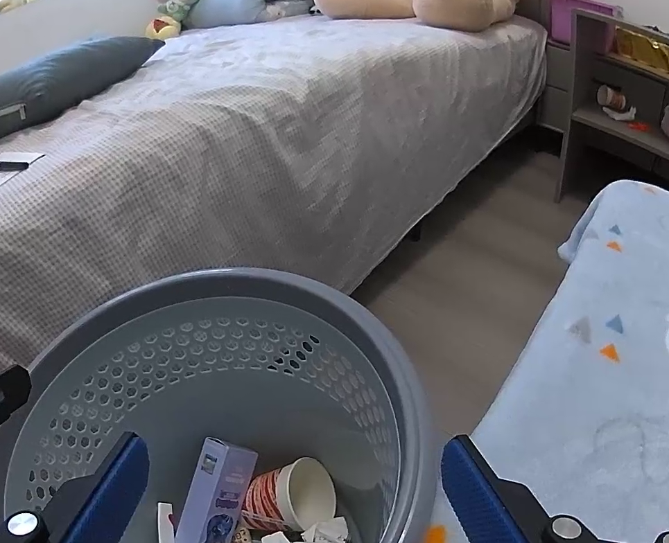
(1) Depth estimate for the point at [404, 242], please. Give it in millimetres. Digits only.
Solution: 1054
(2) In this photo, does the purple-white box lie less than 500 mm from the point the shot was taken from?
Solution: yep
(3) Straight-line distance, the red-striped paper cup at [295, 492] to the point at [201, 499], in millimetres? Digits only.
Solution: 84
(4) How far off is the point at [72, 307] from the grey perforated basket at [226, 282], in millimetres? Digits only.
Solution: 241
